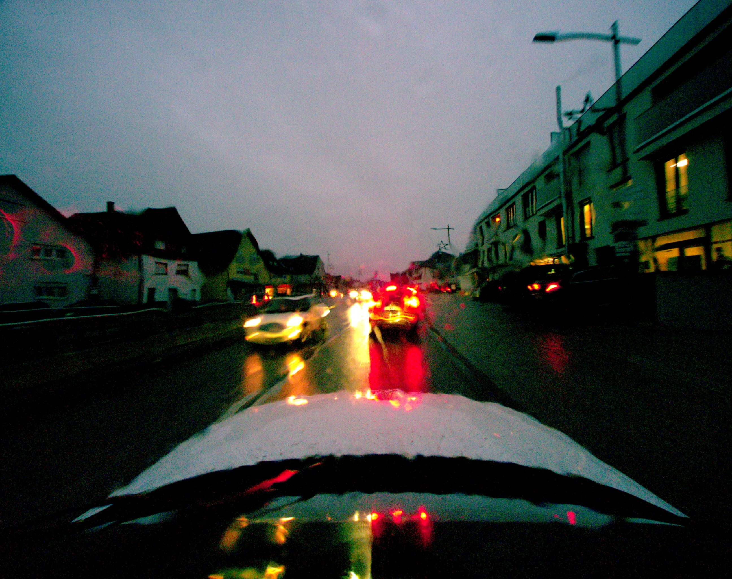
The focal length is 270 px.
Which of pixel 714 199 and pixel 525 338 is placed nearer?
pixel 525 338

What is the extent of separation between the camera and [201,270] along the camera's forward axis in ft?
139

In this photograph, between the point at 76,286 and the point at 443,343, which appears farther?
the point at 76,286

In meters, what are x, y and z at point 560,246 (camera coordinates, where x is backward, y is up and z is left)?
(-19.11, 2.85, -13.23)

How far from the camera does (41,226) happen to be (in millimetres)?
20291

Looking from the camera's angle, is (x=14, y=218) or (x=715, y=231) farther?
(x=14, y=218)

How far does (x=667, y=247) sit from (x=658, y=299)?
6407mm

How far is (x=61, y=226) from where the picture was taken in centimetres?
2157

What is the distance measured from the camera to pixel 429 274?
3077 inches

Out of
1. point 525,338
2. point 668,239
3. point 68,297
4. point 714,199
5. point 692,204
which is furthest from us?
point 68,297

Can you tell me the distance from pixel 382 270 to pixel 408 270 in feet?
2.85

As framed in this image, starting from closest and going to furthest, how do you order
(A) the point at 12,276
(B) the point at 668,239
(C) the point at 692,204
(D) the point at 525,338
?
(D) the point at 525,338
(C) the point at 692,204
(B) the point at 668,239
(A) the point at 12,276

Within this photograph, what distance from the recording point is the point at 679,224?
1079 cm

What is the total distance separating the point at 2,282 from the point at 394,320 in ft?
87.5

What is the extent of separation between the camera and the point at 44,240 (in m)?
20.4

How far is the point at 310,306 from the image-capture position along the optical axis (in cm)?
1009

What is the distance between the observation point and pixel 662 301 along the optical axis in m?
7.47

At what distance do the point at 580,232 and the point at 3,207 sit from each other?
3744cm

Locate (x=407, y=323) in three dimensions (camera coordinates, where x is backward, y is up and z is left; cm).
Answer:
(-896, -116, -120)

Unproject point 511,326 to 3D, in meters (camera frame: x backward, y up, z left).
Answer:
(-9.46, -1.30, -4.85)

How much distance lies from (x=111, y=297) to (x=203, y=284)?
12.9 meters

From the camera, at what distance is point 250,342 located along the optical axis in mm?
8601

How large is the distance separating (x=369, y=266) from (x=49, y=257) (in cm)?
2732
